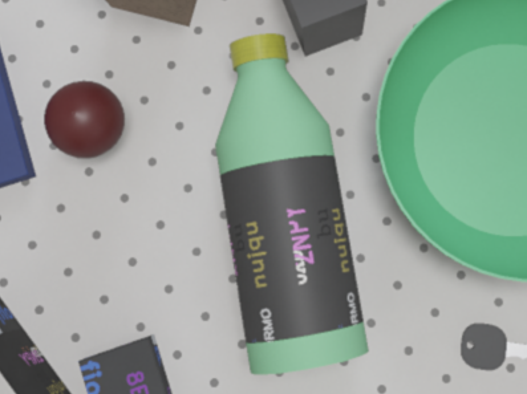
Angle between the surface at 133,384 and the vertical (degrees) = 90
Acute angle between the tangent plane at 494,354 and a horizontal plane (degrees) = 0
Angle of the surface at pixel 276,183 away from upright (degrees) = 89
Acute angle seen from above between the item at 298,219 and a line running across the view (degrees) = 81
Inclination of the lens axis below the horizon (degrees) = 84
